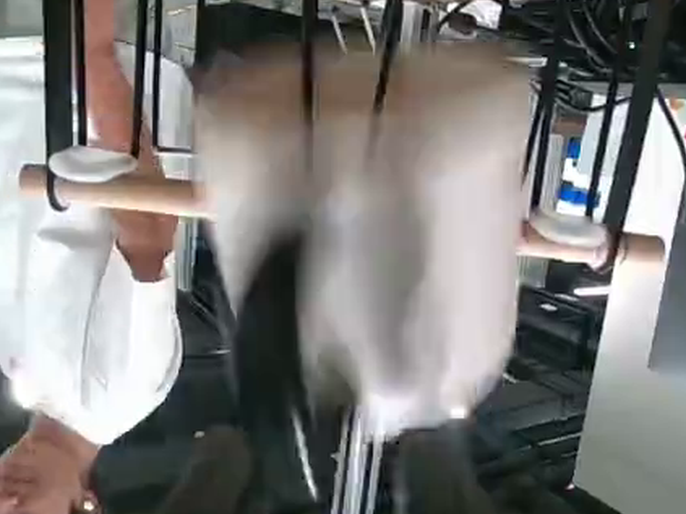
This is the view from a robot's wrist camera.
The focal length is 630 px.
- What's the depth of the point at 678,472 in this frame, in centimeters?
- 408.9 cm.
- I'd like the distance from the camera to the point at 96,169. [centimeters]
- 20.5 cm.
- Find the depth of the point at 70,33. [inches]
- 8.8 in.
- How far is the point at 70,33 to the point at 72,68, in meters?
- 0.012 m.
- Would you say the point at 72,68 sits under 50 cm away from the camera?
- Yes.
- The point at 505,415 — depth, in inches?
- 221.7 in.
